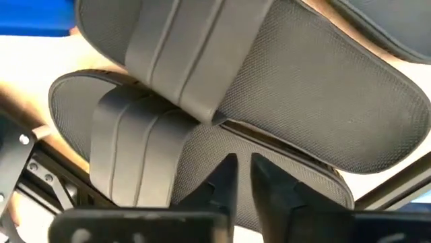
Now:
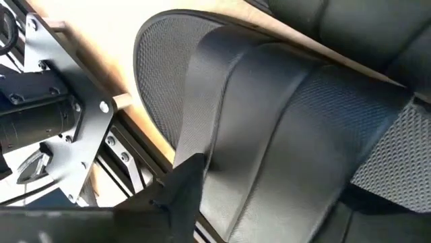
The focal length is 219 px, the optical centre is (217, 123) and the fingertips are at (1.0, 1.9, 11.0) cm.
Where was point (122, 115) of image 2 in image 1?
[43, 143]
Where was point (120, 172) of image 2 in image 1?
[45, 194]
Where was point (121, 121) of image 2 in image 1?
[42, 149]
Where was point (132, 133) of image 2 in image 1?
[54, 158]
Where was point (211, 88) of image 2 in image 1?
[110, 128]
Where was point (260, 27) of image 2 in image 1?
[140, 82]
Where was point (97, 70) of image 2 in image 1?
[11, 108]
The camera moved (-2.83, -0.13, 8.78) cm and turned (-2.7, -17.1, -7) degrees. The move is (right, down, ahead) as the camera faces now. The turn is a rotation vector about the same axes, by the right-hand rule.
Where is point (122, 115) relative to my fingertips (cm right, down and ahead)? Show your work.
In image 1: (43, 143)
Lens distortion: small
Corrected for the turn = (43, 143) rotated by (2.7, 17.1, 7) degrees = (131, 116)
Parallax in x = 131 - 122 = 9 px, too small to triangulate
Depth ≈ 21.4 cm
Right of the camera = (x - centre x) × depth / focal length = (122 - 217) × 21.4 / 219 = -9.3 cm
Down from the camera = (y - centre y) × depth / focal length = (115 - 123) × 21.4 / 219 = -0.8 cm
From the fingertips = (right, down, depth) - fingertips = (-9.3, -0.8, 21.4) - (1.0, 1.9, 11.0) = (-10.3, -2.7, 10.4) cm
Would closing now pinch that exact spot? no
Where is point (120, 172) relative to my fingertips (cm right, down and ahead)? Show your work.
In image 1: (45, 194)
Lens distortion: small
Corrected for the turn = (45, 194) rotated by (2.7, 17.1, 7) degrees = (129, 158)
Parallax in y = 158 - 172 = -14 px
Pixels from centre = 158 - 123 = 35 px
Depth = (focal length × move down - pixels from centre × move ahead) / parallax = (219 × (-0.13) - 35 × 8.78) / (-14) = (-28.47 - 307.3) / (-14) = -335.77 / (-14) = 24.0 cm
Right of the camera = (x - centre x) × depth / focal length = (120 - 217) × 24.0 / 219 = -10.6 cm
Down from the camera = (y - centre y) × depth / focal length = (172 - 123) × 24.0 / 219 = 5.4 cm
From the fingertips = (right, down, depth) - fingertips = (-10.6, 5.4, 24.0) - (1.0, 1.9, 11.0) = (-11.6, 3.5, 13.0) cm
Would closing now pinch that exact spot? no
